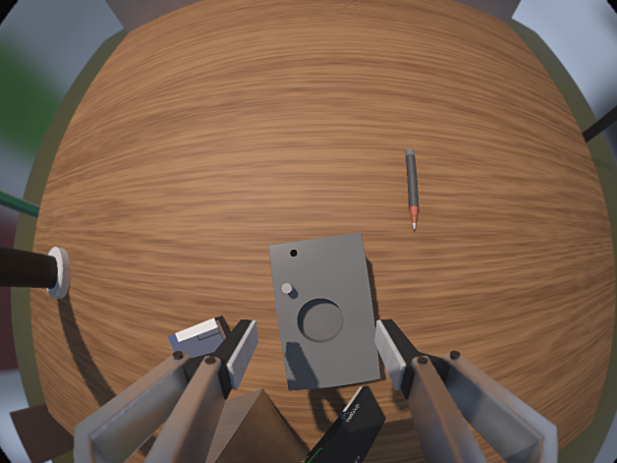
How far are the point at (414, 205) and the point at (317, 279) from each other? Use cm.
12.6 cm
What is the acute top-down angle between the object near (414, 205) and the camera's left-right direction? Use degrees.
85°
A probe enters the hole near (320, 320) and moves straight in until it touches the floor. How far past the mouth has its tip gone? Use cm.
1.1 cm
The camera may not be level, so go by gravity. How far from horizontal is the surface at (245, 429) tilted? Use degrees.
90°
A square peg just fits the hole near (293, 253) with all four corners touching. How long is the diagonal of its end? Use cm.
0.6 cm
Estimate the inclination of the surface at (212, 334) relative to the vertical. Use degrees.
90°
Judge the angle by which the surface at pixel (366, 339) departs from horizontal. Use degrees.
0°
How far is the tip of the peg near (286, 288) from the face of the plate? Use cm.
1.1 cm
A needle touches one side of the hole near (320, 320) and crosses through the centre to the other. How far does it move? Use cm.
3.5 cm
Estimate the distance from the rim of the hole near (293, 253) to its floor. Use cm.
1.0 cm
